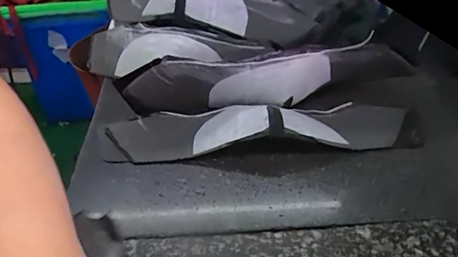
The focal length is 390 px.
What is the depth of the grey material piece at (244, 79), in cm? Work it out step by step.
Edge pixels: (119, 89), (412, 70)
True size ≈ 31.8 cm
Size in the image = √((412 − 119)² + (89 − 70)²) = 294 px
Depth = focal length × true size ÷ size in the image = 390 × 31.8 ÷ 294 = 42.2 cm
